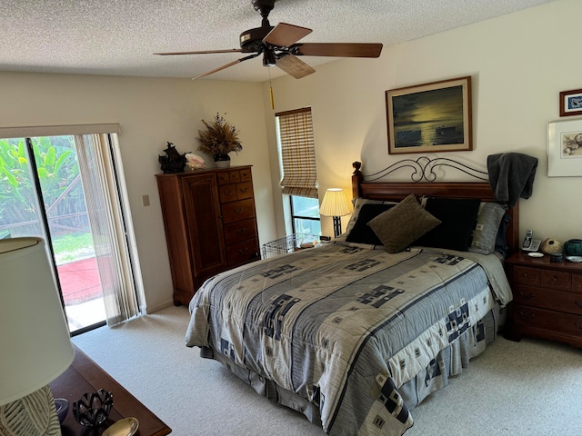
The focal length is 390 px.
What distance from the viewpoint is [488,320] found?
2957 millimetres

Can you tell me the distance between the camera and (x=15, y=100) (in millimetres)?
3432

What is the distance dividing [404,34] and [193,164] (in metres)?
2.53

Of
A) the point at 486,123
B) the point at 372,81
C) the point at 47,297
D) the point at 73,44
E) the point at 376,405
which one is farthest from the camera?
the point at 372,81

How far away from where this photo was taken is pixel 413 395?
2.26 metres

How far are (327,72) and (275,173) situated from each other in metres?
1.58

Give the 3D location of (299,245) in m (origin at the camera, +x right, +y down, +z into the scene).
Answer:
(0.10, 0.34, 4.73)

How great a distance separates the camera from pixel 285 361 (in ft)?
7.61

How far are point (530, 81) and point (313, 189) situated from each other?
2.55 m

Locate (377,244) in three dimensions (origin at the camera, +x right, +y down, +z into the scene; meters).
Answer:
(0.79, 0.24, 3.53)

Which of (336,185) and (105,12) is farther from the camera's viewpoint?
(336,185)

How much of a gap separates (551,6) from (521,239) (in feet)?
5.90

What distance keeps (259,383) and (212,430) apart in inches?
15.9

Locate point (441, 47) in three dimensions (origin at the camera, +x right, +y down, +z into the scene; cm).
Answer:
(135, -153, 349)

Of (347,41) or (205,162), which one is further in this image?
(205,162)

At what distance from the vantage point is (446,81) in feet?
11.4

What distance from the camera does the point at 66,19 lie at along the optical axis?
234 cm

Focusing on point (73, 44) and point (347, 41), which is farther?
point (347, 41)

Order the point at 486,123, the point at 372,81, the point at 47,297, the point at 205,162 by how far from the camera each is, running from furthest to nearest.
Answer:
the point at 205,162 → the point at 372,81 → the point at 486,123 → the point at 47,297

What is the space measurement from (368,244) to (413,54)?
1.85 m

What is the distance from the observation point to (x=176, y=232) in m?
4.35

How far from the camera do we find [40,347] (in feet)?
3.11

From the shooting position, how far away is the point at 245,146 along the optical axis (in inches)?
205
